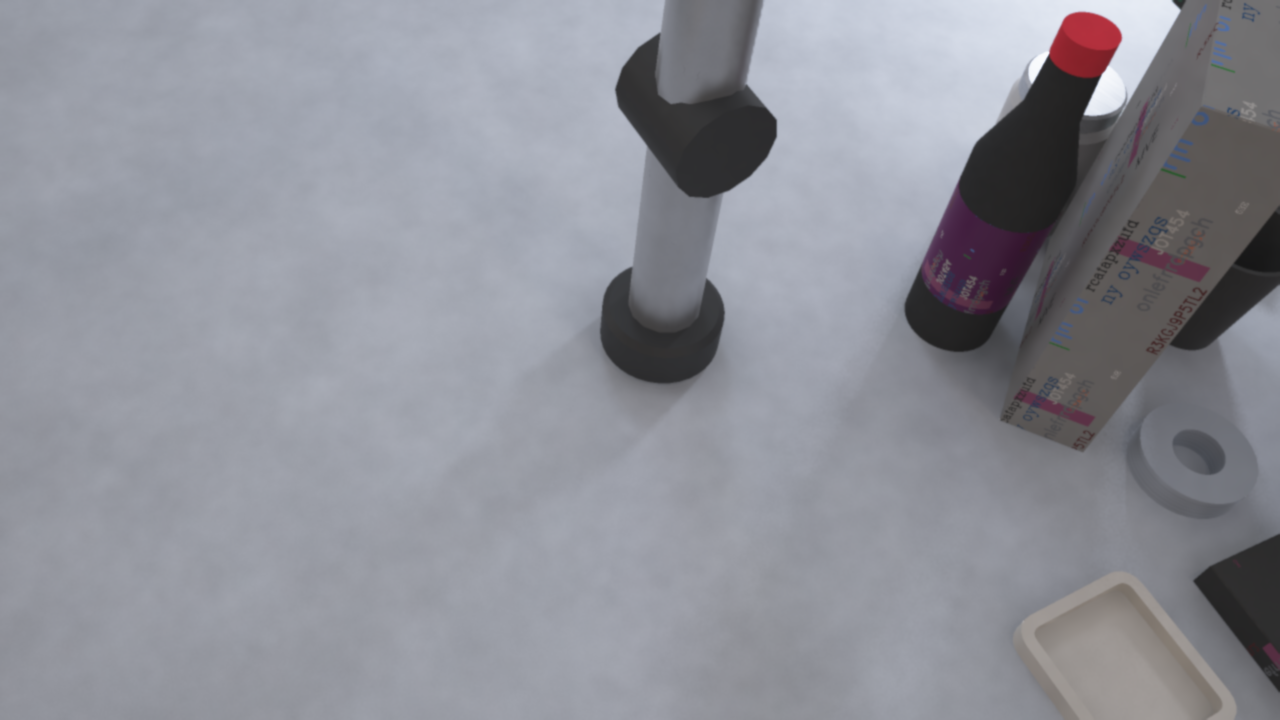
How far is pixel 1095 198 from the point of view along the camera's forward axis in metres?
0.660

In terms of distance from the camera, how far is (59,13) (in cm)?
83.8

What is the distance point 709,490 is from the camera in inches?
25.33

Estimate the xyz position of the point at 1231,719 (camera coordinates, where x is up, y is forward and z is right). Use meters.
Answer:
(-0.187, 0.575, 0.308)

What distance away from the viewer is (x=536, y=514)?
24.61 inches

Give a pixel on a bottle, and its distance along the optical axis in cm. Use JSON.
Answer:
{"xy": [1010, 194], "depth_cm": 60.6}

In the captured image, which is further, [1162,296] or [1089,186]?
[1089,186]

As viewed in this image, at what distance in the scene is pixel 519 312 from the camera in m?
0.708

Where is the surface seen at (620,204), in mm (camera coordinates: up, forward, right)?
(109, 770, -14)

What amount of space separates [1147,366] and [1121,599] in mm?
132

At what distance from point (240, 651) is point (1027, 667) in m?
0.415

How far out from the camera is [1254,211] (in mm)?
509

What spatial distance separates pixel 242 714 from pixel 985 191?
47.9 cm

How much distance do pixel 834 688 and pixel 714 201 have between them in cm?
26.4

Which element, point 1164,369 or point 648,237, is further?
point 1164,369

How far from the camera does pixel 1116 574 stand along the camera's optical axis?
61.9 cm

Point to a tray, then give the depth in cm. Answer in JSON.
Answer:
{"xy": [1119, 657], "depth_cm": 60.0}

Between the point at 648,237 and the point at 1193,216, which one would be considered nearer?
the point at 1193,216

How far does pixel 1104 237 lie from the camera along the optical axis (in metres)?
0.583
